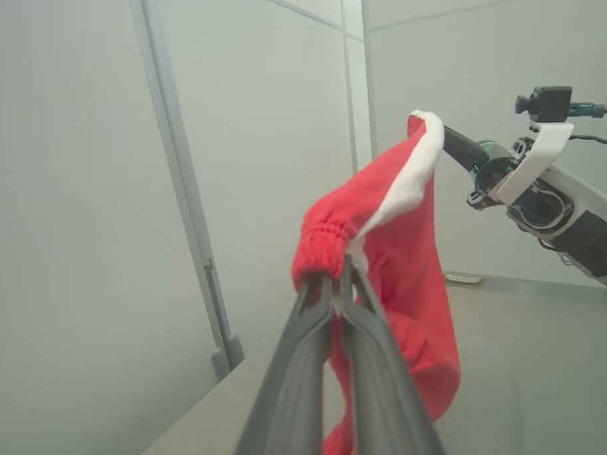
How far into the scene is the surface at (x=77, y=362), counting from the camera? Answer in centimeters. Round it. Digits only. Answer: 67
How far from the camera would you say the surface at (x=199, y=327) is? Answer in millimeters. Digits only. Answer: 926
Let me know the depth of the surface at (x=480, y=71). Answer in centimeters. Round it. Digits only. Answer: 101
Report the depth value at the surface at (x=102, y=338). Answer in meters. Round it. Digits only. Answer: 0.71
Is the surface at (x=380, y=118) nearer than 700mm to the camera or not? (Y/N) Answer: N
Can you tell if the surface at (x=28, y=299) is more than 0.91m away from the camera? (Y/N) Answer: N
